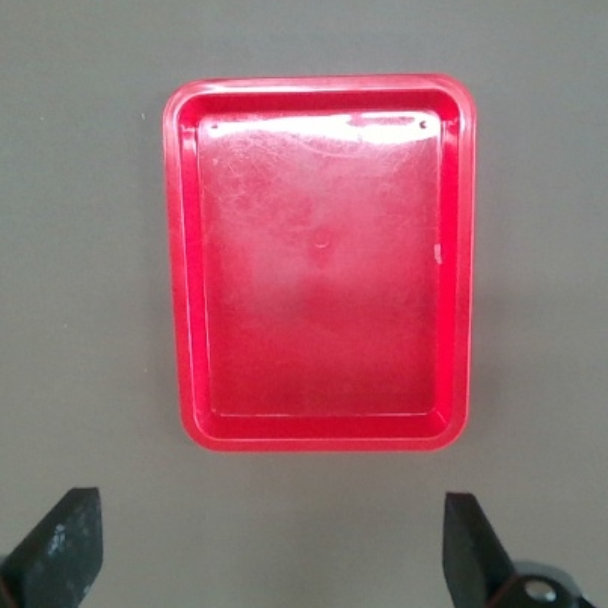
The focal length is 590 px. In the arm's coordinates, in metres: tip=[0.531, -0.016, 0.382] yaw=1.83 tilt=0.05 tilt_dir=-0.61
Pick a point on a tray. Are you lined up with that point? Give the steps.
Tray: at (322, 192)
Spot straight below the gripper: (318, 295)
Offset right in the image ≈ 0.003 m
Offset up in the image ≈ 0.094 m
Image right, in the arm's axes = (cos(yaw), sin(yaw)) = (cos(1.83), sin(1.83)) = (-0.256, 0.967)
Image up, in the arm's axes = (-sin(yaw), cos(yaw)) = (-0.967, -0.256)
Move = offset right × image right + offset up × image up = 0.003 × (-0.256, 0.967) + 0.094 × (-0.967, -0.256) = (-0.092, -0.021) m
New position = tip + move = (0.531, -0.016) + (-0.092, -0.021) = (0.439, -0.037) m
Length of the move = √((-0.092)² + (-0.021)²) = 0.094 m
Lined up (within 0.02 m)? 0.094 ≥ 0.02, so no
